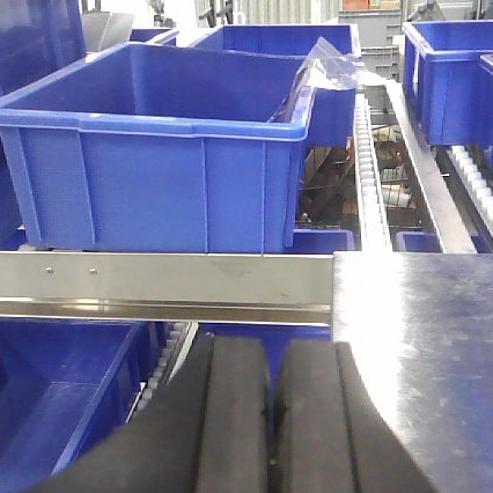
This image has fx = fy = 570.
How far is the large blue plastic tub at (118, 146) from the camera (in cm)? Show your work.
Physical size ≈ 31.6 cm
Edge pixels: (4, 143), (305, 151)
Size in the image = √((305 − 4)² + (151 − 143)²) = 301 px
Depth = focal length × physical size ÷ size in the image = 570 × 31.6 ÷ 301 = 59.8 cm
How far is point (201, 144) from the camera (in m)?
0.589
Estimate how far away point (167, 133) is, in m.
0.576
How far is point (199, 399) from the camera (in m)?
0.095
